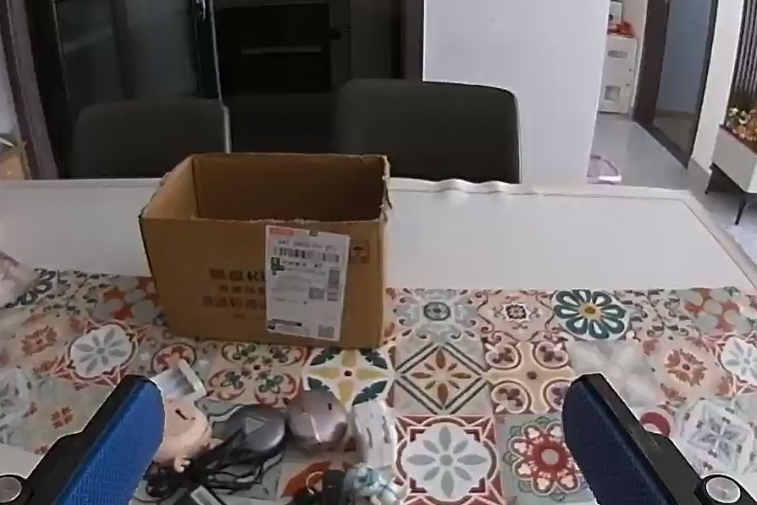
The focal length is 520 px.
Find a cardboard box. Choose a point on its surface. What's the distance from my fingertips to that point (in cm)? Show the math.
Where the fingertips would meet: at (366, 378), depth ≈ 12.9 cm
Cardboard box: at (220, 280), depth ≈ 48.9 cm
Forward = object depth - fingertip depth = 48.9 - 12.9 = 36.0 cm
Right of the fingertips ≈ -13.7 cm
Down from the fingertips ≈ 0.7 cm
Straight-line distance = √(forward² + right² + down²) = √(36.0² + (-13.7)² + 0.7²) = 38.5 cm
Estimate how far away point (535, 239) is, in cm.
71.0
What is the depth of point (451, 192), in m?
0.833
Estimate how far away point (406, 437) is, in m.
0.434
